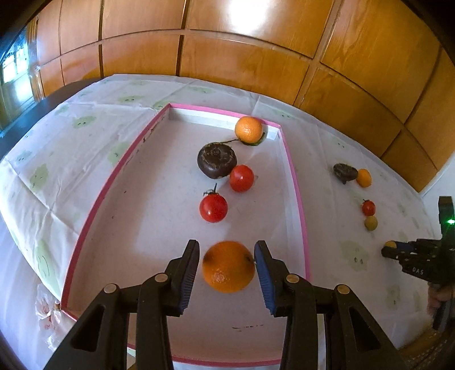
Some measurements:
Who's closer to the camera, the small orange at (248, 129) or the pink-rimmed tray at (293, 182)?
pink-rimmed tray
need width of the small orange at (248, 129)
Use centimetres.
4.1
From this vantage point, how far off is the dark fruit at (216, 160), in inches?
7.2
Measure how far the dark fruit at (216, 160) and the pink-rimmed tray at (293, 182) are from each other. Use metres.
0.087
